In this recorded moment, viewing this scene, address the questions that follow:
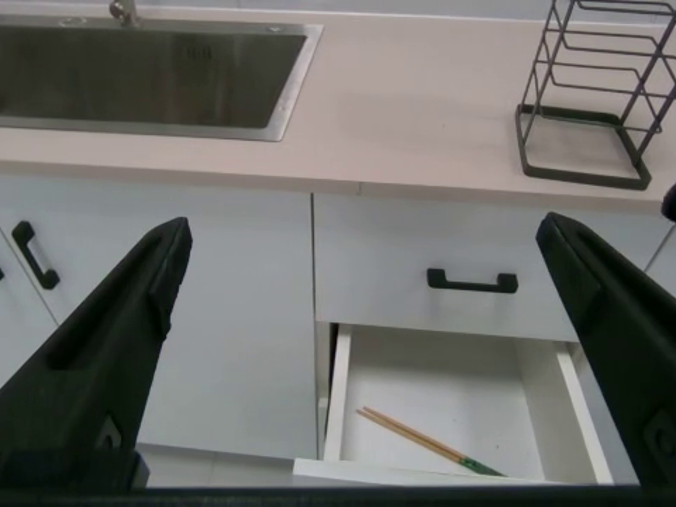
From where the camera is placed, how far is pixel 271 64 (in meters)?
0.820

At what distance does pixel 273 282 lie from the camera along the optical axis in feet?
1.857

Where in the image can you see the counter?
(420,127)

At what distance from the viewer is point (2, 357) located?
2.420ft

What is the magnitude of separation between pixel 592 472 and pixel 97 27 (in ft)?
3.333

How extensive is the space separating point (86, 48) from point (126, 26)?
8.8 cm

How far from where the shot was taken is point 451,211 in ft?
1.565

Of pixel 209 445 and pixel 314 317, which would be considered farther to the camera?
pixel 209 445

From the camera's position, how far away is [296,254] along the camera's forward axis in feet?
1.749

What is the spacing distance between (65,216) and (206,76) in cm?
43.2

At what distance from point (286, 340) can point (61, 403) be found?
1.893ft

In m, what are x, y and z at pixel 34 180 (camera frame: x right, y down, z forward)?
(-0.330, -0.079, 0.499)

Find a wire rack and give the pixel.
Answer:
(582,164)

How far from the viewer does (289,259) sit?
0.539 meters

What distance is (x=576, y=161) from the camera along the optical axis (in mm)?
479

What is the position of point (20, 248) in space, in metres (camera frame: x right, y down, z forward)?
(-0.377, -0.006, 0.543)

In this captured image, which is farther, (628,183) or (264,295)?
(264,295)

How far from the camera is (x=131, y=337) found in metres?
0.091

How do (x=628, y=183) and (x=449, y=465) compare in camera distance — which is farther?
(x=449, y=465)

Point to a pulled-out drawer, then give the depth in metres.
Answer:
(449, 396), 0.728 metres
